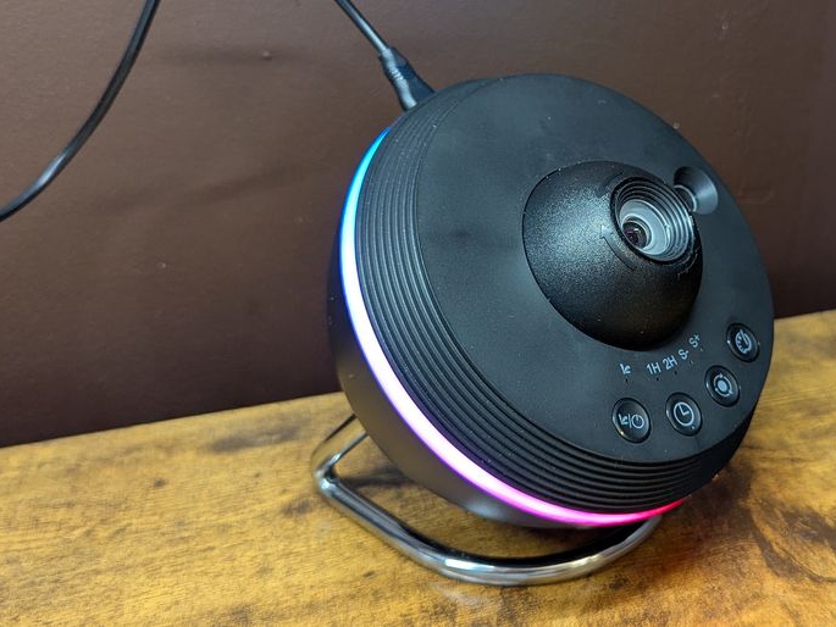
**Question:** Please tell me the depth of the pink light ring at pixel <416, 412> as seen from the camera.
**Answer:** 36.6 cm

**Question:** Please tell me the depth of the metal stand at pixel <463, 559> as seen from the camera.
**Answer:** 42.2 cm

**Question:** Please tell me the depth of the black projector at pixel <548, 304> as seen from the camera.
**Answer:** 37.9 cm

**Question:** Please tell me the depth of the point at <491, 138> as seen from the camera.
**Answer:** 40.0 cm

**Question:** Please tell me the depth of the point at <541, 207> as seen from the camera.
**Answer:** 38.9 cm

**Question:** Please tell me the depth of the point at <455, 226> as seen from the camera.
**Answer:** 37.8 cm

